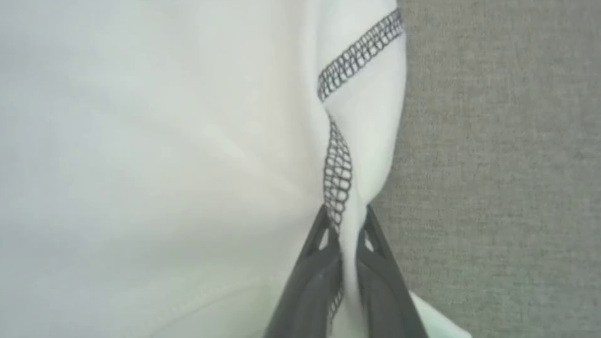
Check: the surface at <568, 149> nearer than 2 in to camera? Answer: no
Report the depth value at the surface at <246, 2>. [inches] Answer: It's 6.7 in away.
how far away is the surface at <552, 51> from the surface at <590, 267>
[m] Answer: Close to 0.094 m.
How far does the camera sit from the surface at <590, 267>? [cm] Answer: 10.6 cm from the camera.
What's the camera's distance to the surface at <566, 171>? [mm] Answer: 115 mm.
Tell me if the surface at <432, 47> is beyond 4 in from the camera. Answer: yes
